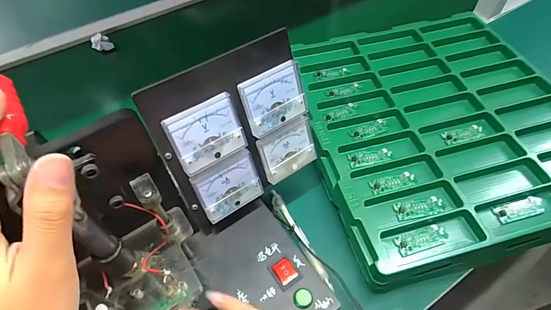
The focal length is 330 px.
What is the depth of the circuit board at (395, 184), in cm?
41.9
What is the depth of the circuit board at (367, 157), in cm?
44.3
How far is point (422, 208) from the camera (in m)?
0.394
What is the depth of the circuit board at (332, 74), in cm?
54.8
